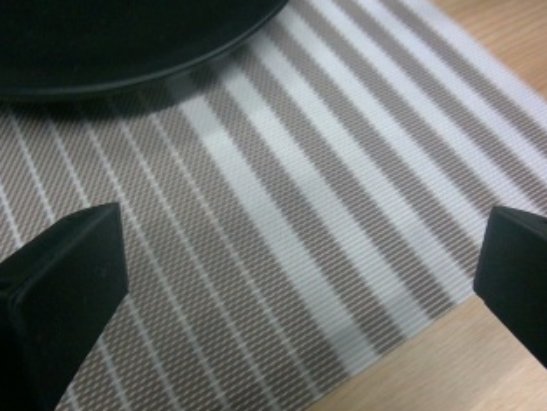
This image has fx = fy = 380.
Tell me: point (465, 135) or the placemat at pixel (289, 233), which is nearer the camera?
The placemat at pixel (289, 233)
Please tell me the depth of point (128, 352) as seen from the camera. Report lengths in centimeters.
11.8 centimeters
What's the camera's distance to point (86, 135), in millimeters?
154 millimeters
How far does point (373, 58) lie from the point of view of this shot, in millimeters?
185 millimeters
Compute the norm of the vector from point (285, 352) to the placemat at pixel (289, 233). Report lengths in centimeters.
4.2 centimeters
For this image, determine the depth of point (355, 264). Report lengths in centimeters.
13.7 centimeters
